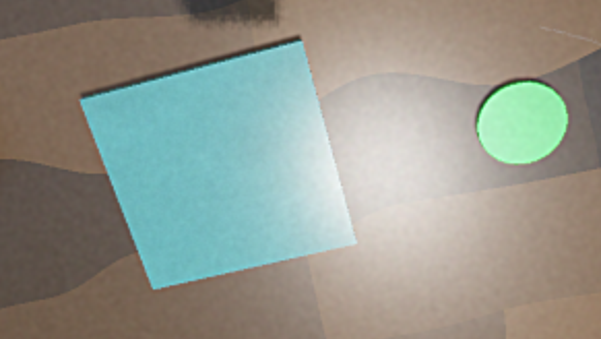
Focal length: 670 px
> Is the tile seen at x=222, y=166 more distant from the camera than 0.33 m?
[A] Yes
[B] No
[B]
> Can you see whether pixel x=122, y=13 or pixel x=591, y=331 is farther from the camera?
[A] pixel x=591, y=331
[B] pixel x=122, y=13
[A]
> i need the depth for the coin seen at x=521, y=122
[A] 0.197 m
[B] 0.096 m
[A]
